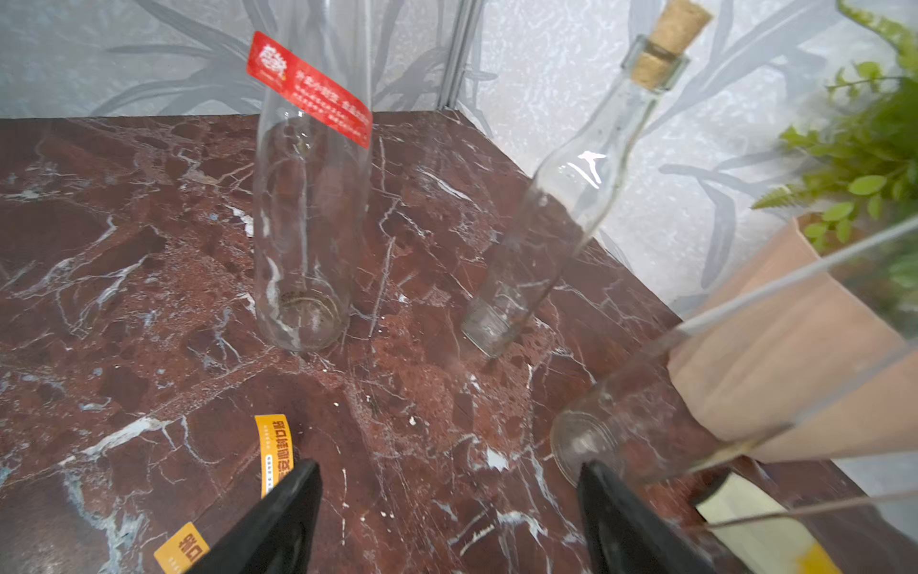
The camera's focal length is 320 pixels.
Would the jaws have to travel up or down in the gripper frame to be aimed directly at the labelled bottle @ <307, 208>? up
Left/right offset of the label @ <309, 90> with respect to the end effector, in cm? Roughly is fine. left by 8 centimeters
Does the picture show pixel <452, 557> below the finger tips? yes
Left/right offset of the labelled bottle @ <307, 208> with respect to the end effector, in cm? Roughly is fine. left by 9 centimeters
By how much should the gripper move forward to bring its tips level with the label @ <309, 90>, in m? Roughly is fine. 0.13 meters
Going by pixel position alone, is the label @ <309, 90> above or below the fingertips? above
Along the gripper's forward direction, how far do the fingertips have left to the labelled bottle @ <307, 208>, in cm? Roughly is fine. 14 centimeters
